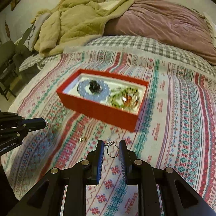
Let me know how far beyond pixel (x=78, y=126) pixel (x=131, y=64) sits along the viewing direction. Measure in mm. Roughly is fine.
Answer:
139
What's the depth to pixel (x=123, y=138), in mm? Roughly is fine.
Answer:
179
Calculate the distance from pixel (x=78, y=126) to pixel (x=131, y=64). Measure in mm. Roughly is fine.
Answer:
283
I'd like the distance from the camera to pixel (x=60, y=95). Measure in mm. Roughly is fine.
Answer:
207
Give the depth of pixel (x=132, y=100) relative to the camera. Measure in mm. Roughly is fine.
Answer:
184
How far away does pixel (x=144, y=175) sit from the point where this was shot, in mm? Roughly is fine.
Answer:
53
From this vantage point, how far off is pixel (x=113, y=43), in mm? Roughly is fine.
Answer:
396
